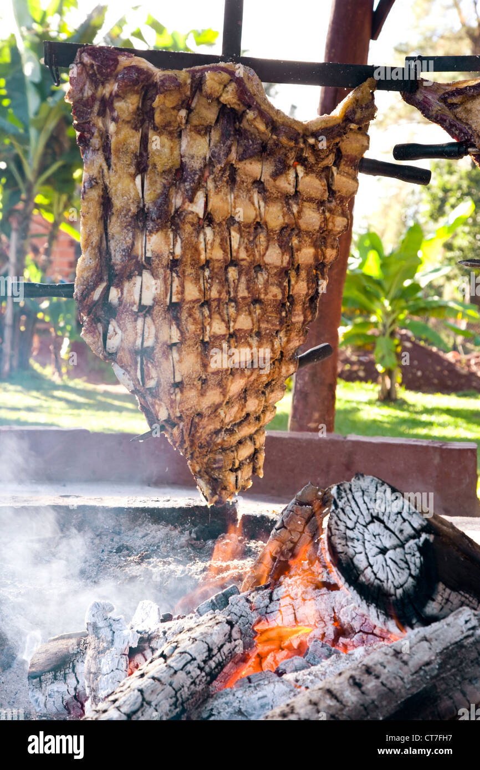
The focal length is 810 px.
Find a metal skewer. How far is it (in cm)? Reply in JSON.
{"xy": [394, 171], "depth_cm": 147.1}
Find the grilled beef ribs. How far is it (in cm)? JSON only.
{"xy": [205, 243], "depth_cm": 135.8}
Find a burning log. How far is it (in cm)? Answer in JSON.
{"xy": [177, 671], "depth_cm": 129.5}
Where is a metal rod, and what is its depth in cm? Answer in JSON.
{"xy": [259, 65], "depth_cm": 140.3}
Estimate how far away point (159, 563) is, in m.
1.912
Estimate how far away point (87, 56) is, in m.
1.292
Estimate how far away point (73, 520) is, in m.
2.039
